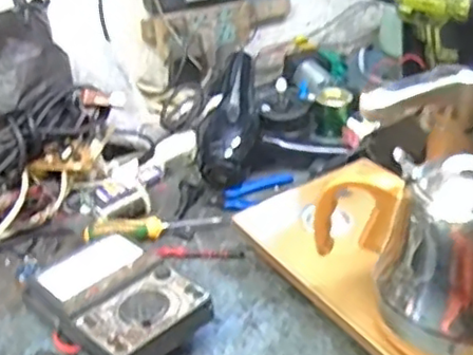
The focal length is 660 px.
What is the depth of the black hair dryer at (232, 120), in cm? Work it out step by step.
Edges: (253, 59), (207, 184)
Real span ≈ 19.0 cm
Span in pixels = √((253 - 207)² + (184 - 59)²) = 133 px
Distance from the camera = focal length × real span / span in pixels = 660 × 19.0 / 133 = 94.3 cm
